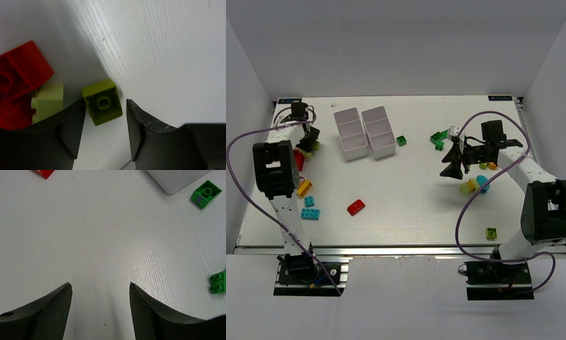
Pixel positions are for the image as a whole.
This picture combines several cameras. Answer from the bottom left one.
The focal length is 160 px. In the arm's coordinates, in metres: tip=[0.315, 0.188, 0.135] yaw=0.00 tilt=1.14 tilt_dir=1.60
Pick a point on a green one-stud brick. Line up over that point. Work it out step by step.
Green one-stud brick: at (206, 193)
Going straight down, the gripper lands at: (108, 297)
Error right in the picture ~ 0.175 m
Error up in the picture ~ 0.179 m
Picture right, in the arm's axes = (cos(yaw), sin(yaw)) = (cos(0.00), sin(0.00)) = (1.000, 0.000)
Picture up, in the arm's axes = (-sin(yaw), cos(yaw)) = (0.000, 1.000)
Move = error right * picture right + error up * picture up = 0.175 * (1.000, 0.000) + 0.179 * (0.000, 1.000) = (0.175, 0.179) m
Target = tip + move = (0.315, 0.188) + (0.175, 0.179) = (0.490, 0.367) m
Distance to move = sqrt(0.175**2 + 0.179**2) = 0.250 m
Lined up before moving (within 0.02 m)? 0.250 >= 0.02, so no
